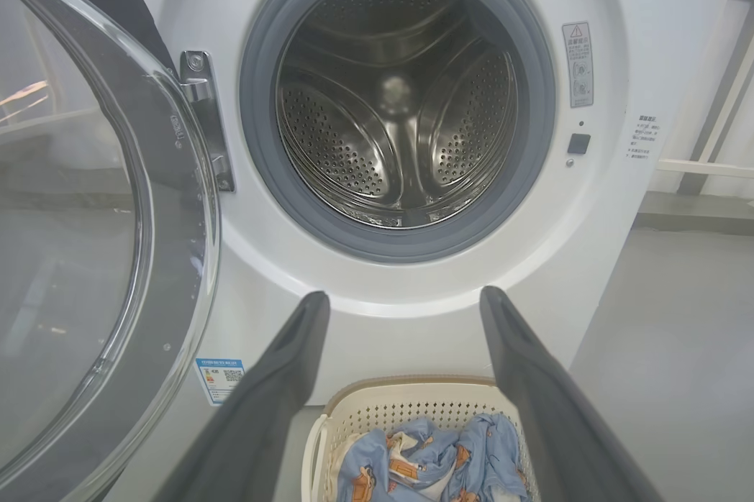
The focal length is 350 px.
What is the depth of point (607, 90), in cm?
36.5
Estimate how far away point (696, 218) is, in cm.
133.9
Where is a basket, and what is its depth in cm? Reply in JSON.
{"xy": [377, 403], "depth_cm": 50.3}
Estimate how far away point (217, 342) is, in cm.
48.6
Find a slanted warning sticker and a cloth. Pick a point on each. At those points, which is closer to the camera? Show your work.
Slanted warning sticker: at (575, 29), depth: about 33.6 cm
Cloth: at (425, 463), depth: about 44.3 cm
Compare the depths: 33.6 < 44.3
Closer to the camera: slanted warning sticker
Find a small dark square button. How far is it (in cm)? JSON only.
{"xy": [578, 143], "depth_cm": 39.5}
